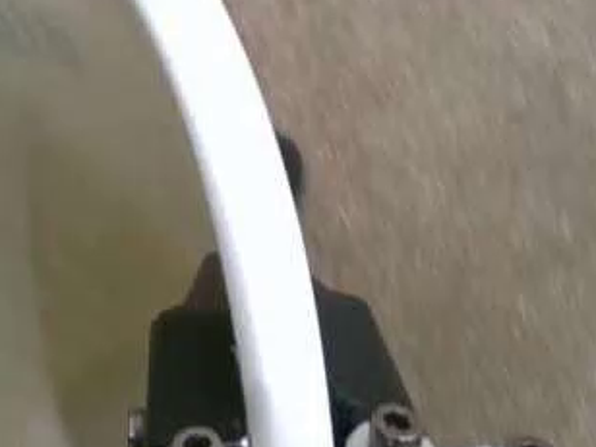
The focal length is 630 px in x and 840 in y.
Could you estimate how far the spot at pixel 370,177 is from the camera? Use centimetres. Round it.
around 40 cm
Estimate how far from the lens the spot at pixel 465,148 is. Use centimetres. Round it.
around 39 cm
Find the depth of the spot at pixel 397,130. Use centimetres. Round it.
around 41 cm
